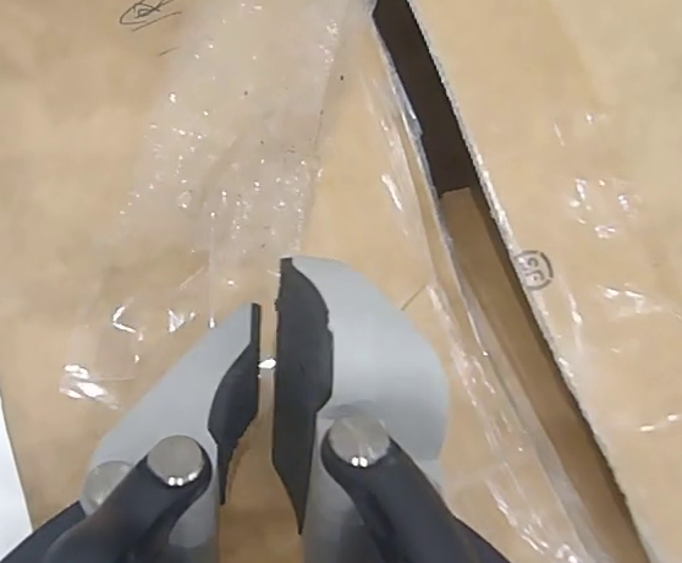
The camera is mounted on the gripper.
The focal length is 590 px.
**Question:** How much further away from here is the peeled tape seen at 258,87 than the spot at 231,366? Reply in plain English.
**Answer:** Relative to the camera, the peeled tape seen at 258,87 is deeper than the spot at 231,366 by 4.1cm.

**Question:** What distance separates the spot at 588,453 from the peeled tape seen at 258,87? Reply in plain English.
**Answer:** The estimated distance from the peeled tape seen at 258,87 to the spot at 588,453 is 11.6cm.

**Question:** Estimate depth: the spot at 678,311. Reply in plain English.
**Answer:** Measured from the camera, the spot at 678,311 is 14.3cm away.

